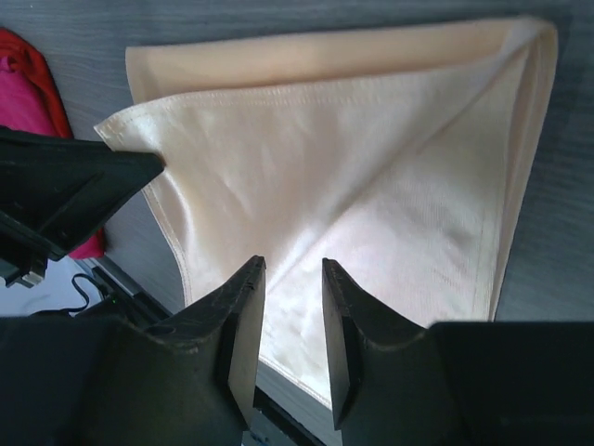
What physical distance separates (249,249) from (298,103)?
11.9 cm

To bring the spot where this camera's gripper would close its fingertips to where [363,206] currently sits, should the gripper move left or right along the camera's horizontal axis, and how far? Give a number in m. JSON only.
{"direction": "right", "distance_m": 0.033}

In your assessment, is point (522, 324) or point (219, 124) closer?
point (522, 324)

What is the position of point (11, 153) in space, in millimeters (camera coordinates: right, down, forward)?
(-150, -36, 188)

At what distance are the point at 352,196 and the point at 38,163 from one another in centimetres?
17.0

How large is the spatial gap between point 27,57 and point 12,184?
0.265 m

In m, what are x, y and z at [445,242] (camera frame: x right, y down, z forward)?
(0.061, 0.009, 0.152)

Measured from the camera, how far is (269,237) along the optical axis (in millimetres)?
234

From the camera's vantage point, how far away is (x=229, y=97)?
196 millimetres

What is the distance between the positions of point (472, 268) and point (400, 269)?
35 mm

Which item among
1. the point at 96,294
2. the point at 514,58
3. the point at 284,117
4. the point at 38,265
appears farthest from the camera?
the point at 96,294

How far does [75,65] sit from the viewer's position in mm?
329

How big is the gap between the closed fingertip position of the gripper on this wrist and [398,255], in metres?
0.054

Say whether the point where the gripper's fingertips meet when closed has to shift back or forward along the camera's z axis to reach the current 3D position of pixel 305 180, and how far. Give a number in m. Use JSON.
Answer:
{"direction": "forward", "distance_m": 0.040}

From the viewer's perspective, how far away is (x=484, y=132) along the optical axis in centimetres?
12.3

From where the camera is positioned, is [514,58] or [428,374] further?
[514,58]

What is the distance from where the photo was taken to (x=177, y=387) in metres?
0.052

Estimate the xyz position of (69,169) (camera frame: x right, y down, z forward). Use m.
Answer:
(-0.132, -0.030, 0.207)

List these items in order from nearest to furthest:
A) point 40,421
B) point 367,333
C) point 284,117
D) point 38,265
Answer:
point 40,421 < point 367,333 < point 284,117 < point 38,265

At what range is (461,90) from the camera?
120 mm

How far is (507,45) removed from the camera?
0.108m

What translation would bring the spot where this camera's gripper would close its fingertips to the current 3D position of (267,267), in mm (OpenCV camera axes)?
(-18, 13, 101)

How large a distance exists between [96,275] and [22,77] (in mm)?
313

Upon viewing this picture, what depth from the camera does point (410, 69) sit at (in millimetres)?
129

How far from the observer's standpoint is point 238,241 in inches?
10.29

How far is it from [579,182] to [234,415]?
120 mm

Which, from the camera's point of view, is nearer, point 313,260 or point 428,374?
point 428,374
